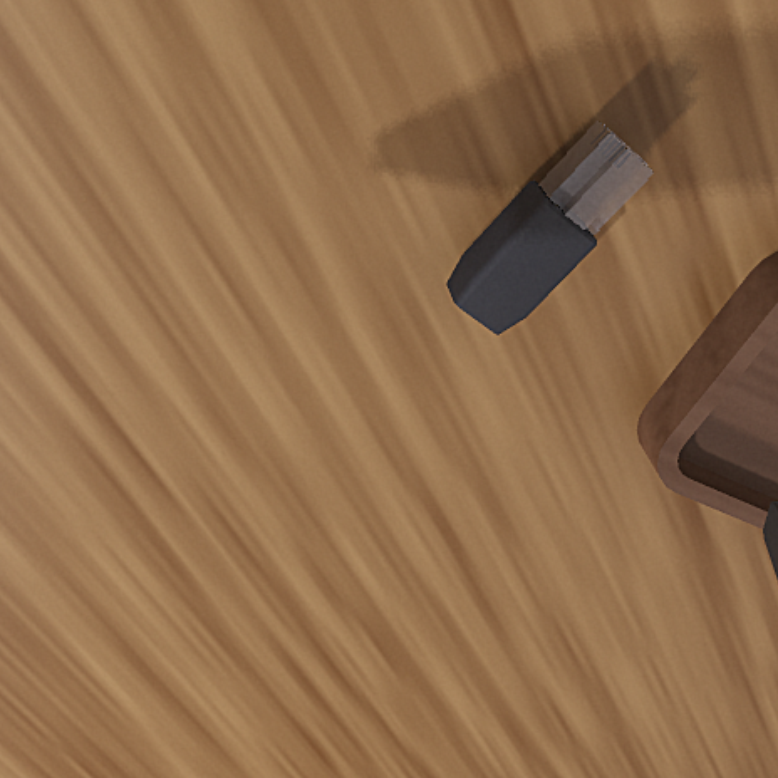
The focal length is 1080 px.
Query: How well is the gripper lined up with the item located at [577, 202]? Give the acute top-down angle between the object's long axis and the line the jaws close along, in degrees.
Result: 49°
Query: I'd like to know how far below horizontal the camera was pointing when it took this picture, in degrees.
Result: 56°
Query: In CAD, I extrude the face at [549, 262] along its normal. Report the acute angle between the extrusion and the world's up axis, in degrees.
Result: 0°
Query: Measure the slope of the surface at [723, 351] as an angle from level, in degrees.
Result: 89°
